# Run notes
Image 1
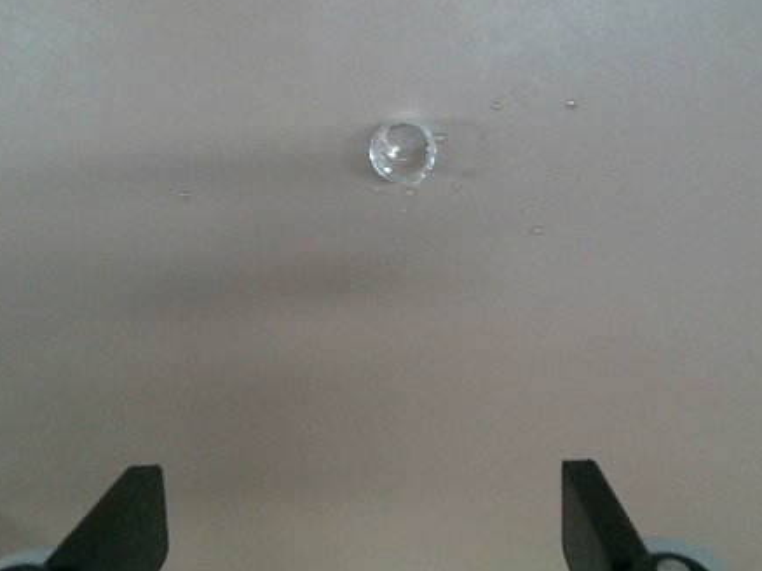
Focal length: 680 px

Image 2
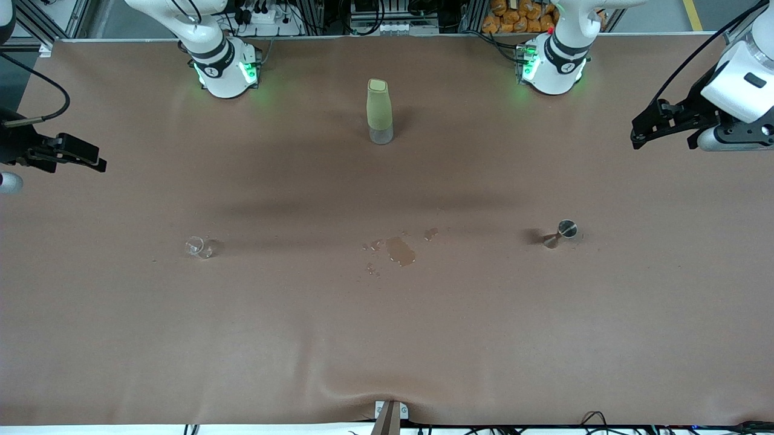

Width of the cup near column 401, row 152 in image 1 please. 2.3 in
